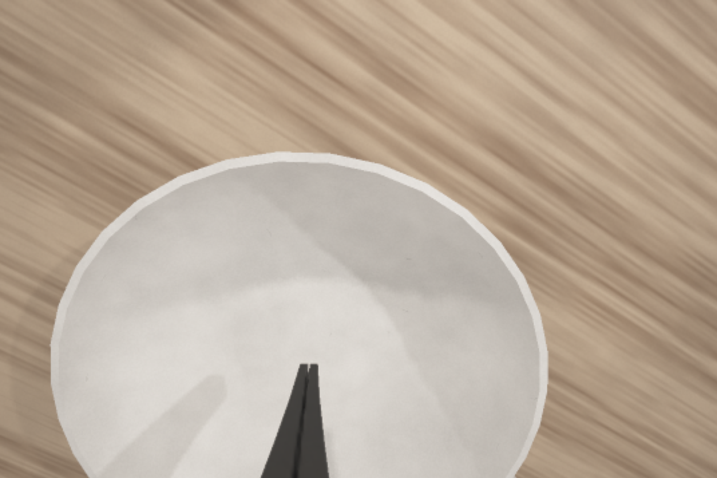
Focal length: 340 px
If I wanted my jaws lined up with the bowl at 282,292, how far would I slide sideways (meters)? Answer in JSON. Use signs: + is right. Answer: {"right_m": -0.016}
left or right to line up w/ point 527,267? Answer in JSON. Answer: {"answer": "right"}
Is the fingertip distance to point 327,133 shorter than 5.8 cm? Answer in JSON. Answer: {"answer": false}
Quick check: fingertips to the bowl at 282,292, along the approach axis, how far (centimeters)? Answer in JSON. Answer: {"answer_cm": 4.6}
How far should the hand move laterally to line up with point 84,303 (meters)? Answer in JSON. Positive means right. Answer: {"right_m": -0.084}
